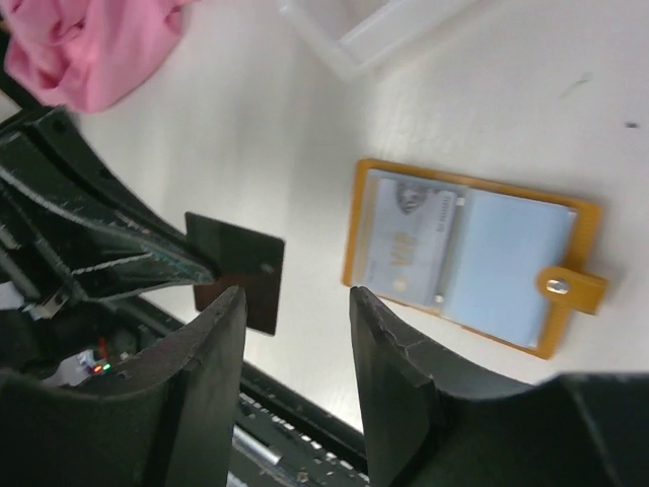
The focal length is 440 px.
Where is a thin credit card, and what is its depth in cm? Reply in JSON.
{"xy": [409, 205], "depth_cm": 31.1}
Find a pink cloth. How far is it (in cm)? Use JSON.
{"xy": [89, 46], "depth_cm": 45.1}
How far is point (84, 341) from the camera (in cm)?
56.6
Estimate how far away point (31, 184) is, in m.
0.210
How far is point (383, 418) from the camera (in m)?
0.083
